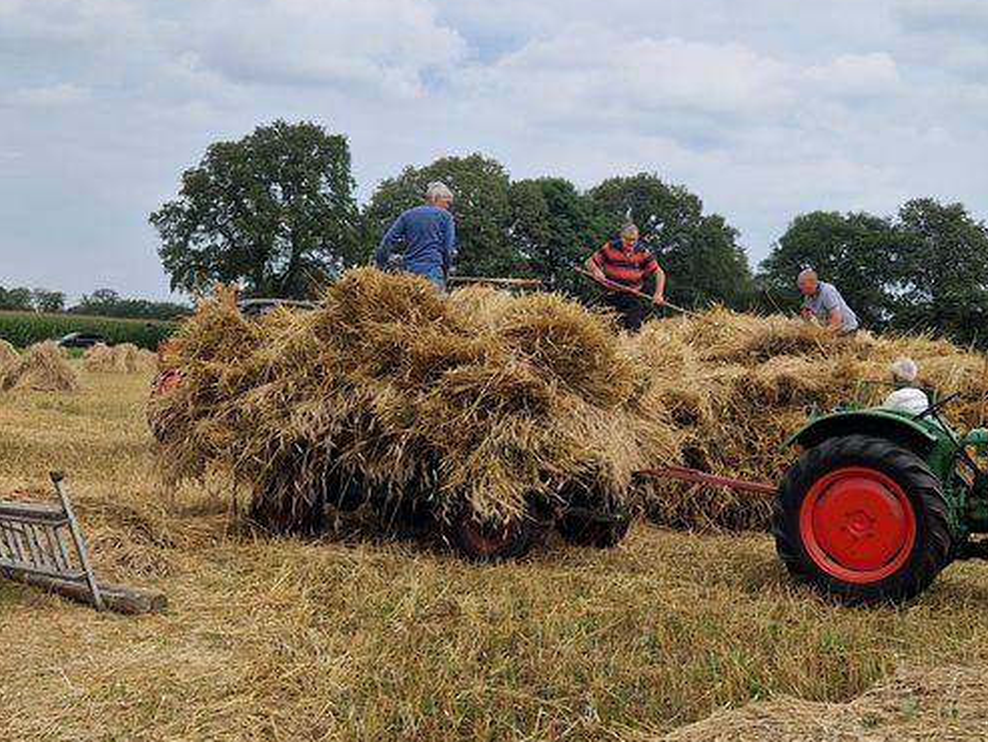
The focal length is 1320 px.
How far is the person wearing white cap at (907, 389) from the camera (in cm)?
750.0
